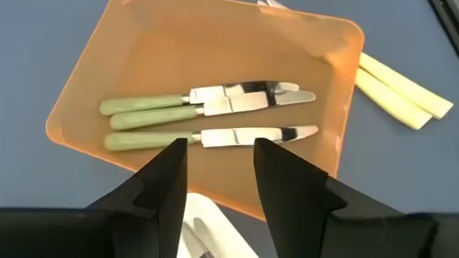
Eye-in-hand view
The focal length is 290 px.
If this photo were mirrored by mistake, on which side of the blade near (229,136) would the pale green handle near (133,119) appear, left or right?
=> Right.
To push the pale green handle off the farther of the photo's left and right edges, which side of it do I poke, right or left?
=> Left.
